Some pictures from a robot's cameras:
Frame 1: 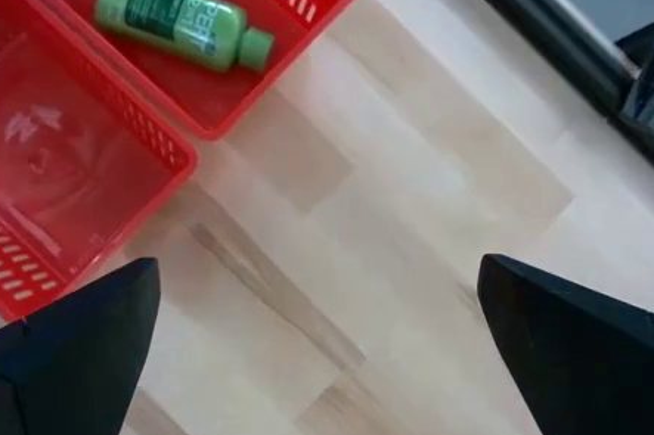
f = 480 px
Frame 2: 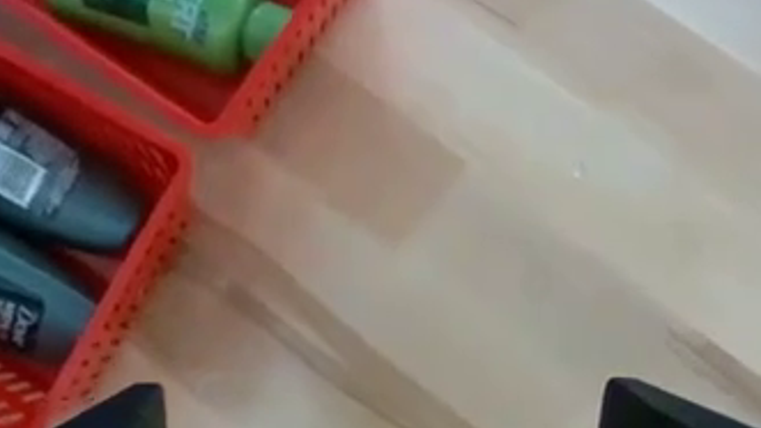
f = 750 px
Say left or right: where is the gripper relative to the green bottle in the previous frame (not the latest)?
right
